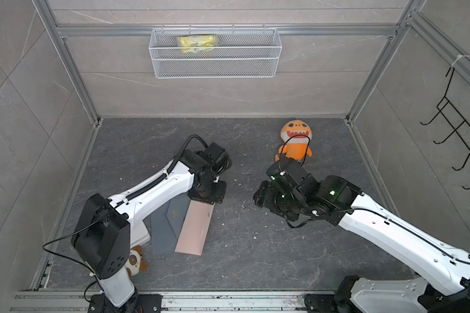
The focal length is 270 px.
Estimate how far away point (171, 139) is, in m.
1.154
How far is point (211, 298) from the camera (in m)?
0.782
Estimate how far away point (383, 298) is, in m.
0.555
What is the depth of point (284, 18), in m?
0.918
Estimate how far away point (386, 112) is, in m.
1.029
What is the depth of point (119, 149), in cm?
111.7
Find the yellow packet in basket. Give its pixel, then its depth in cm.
(198, 44), 85.3 cm
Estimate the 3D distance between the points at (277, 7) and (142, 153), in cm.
73.5
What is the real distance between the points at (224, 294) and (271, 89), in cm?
80.2
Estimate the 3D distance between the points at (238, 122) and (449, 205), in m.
0.760
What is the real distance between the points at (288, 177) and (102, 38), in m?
0.820
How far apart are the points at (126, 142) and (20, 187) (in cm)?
42.2
